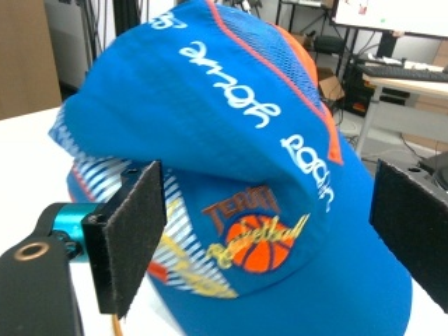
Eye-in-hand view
- For the point at <354, 100> and the point at <427, 147>, whose distance to the camera is larger?
- the point at <354, 100>
- What's the distance to the point at <364, 151> from the camera position? Answer in feet.
- approximately 7.0 feet
- Estimate depth: the point at <80, 78>. Answer in feet.
- approximately 7.2 feet
